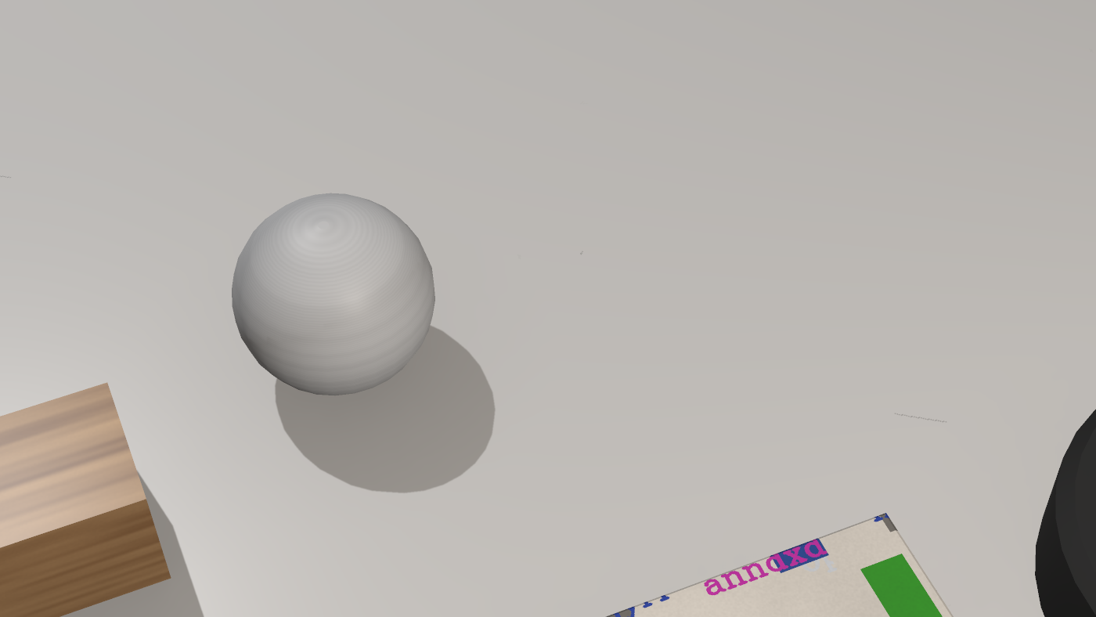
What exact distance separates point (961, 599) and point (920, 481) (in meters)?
0.038

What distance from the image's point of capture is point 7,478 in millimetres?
462

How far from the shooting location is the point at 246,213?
0.573 meters

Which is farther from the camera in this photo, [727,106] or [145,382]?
[727,106]

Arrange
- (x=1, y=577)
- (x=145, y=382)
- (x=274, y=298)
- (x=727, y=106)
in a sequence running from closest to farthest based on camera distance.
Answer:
(x=1, y=577) < (x=274, y=298) < (x=145, y=382) < (x=727, y=106)

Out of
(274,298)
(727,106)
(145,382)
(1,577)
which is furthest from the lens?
(727,106)

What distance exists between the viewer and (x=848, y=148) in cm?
58.9

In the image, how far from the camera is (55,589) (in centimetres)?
46.9

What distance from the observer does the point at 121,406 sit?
524 mm

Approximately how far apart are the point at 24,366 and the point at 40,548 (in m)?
0.093

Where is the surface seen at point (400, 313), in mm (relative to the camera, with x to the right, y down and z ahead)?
(-40, 1, 494)

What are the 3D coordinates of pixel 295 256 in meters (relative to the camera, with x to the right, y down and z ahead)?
(-0.067, -0.014, 0.487)

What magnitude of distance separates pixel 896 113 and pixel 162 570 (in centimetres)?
28.0

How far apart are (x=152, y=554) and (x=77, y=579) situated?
2.0 centimetres

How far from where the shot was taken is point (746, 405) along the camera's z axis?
1.710 ft

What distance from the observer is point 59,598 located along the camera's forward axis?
0.473 m

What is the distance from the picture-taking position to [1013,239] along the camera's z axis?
56.2 cm

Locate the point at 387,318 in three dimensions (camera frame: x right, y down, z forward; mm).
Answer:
(-43, 3, 491)

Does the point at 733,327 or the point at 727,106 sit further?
the point at 727,106

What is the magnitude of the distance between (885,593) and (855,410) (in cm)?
9.2

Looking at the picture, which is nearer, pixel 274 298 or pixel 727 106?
pixel 274 298

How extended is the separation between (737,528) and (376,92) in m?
0.205

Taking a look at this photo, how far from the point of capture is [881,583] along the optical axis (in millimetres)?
438
